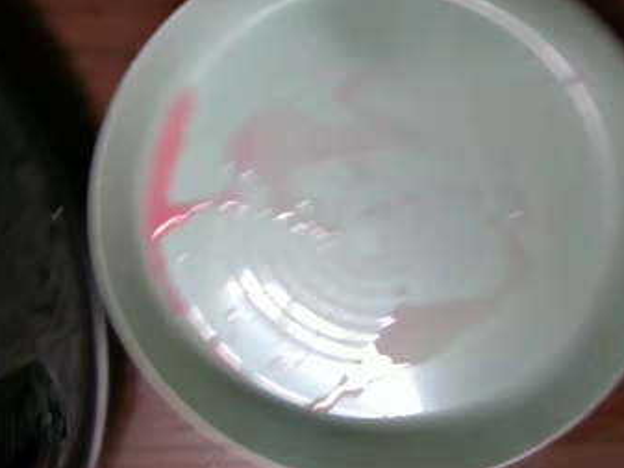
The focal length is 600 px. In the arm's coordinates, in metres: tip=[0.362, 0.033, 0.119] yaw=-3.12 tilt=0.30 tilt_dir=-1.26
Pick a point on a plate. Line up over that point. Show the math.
Plate: pixel (386, 195)
Spot straight below the gripper: (373, 227)
Gap right in the image ~ 0.004 m
Gap up in the image ~ 0.012 m
Image right, in the arm's axes = (cos(yaw), sin(yaw)) = (cos(-3.12), sin(-3.12)) = (-1.000, -0.022)
Image up, in the arm's axes = (-sin(yaw), cos(yaw)) = (0.022, -1.000)
Move = gap right * image right + gap up * image up = 0.004 * (-1.000, -0.022) + 0.012 * (0.022, -1.000) = (-0.004, -0.012) m
New position = tip + move = (0.362, 0.033) + (-0.004, -0.012) = (0.358, 0.021) m
Length of the move = sqrt((-0.004)**2 + (-0.012)**2) = 0.013 m
Already lined up (within 0.02 m)? 0.013 < 0.02, so yes
